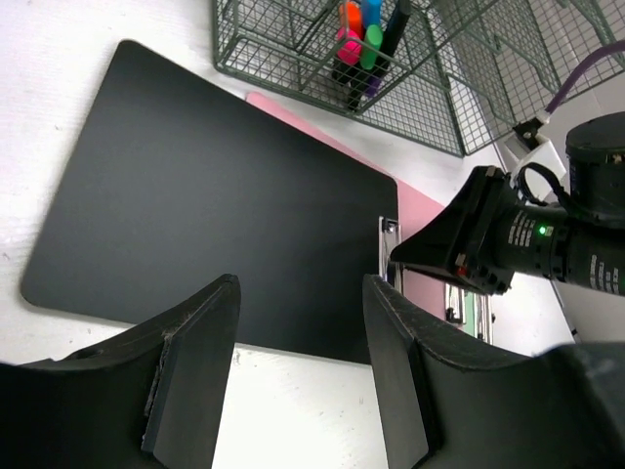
The horizontal offset in the image from the tool tip to the green-capped marker at pixel (374, 31) is 6 centimeters right.
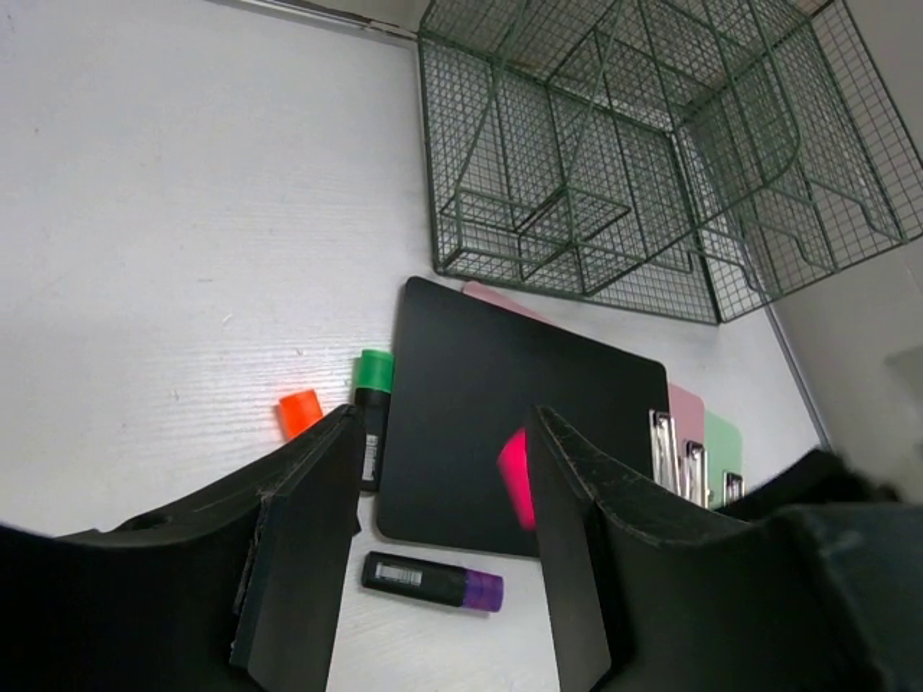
The horizontal offset in the image from the tool tip to the green cap at pixel (377, 364) is 6 centimeters left.
